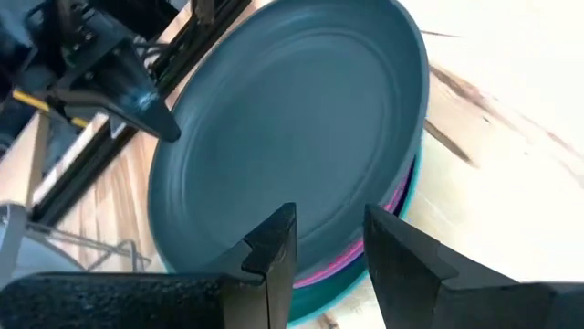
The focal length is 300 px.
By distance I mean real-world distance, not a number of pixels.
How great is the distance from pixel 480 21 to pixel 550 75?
0.221 feet

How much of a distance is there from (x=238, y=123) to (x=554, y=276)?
0.219 m

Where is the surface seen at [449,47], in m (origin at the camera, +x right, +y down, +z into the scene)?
(0.120, -0.093, 0.226)

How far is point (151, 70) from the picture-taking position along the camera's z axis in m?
0.458

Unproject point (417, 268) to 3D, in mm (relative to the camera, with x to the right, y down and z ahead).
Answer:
(27, 22, 64)

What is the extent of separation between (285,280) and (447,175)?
157 mm

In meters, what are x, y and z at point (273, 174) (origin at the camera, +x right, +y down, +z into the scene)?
(-0.015, 0.005, 0.206)

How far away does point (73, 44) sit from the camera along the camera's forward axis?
0.180 metres

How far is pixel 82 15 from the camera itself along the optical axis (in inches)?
6.91

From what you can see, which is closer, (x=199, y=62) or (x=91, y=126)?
(x=199, y=62)

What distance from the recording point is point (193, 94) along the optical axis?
25.5cm

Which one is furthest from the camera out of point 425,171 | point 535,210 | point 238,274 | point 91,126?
point 91,126

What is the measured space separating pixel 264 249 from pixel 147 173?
392mm

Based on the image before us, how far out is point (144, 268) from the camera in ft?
1.108

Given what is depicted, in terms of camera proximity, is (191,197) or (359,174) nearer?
(359,174)

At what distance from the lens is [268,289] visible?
6.1cm

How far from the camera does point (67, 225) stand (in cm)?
49.4

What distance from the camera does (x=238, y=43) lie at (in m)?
0.252

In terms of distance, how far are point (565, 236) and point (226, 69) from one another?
25.5 cm

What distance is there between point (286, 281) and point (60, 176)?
0.627 meters

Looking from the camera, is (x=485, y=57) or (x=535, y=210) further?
(x=485, y=57)

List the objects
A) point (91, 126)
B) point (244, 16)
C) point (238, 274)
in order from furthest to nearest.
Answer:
point (91, 126) > point (244, 16) > point (238, 274)

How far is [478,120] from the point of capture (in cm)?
19.6
